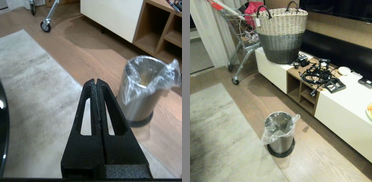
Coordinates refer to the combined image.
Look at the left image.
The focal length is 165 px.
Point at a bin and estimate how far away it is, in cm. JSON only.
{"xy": [142, 93], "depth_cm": 59.5}
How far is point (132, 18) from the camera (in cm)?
104.4
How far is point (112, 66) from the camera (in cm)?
118.0
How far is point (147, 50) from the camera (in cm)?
107.8
